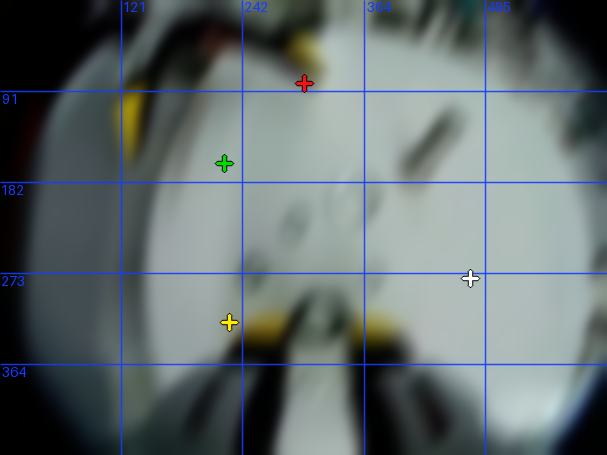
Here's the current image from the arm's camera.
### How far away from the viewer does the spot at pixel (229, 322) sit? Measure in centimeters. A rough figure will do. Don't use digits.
Thirteen centimetres.

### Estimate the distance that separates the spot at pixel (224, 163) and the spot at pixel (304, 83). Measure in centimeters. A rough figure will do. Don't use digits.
Thirteen centimetres.

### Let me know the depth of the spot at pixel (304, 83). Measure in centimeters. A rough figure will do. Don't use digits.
Eighteen centimetres.

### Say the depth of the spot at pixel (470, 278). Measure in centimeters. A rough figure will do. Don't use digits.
Thirteen centimetres.

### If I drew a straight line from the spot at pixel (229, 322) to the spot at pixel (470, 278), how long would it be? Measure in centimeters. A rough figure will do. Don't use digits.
Nineteen centimetres.

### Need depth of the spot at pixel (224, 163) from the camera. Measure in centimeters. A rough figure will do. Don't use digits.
Fifteen centimetres.

